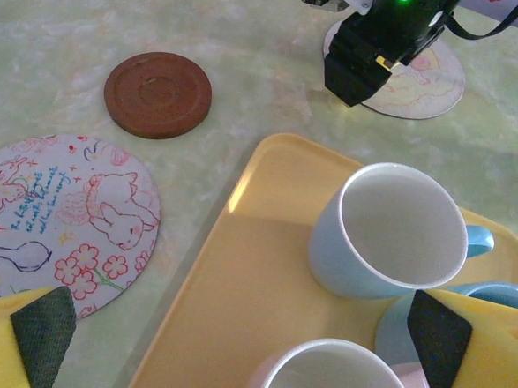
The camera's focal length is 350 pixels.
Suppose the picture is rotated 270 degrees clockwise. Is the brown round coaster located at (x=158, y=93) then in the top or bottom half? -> bottom
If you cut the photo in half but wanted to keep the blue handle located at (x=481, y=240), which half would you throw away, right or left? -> left
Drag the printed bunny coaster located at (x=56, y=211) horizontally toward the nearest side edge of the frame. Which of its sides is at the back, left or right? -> right
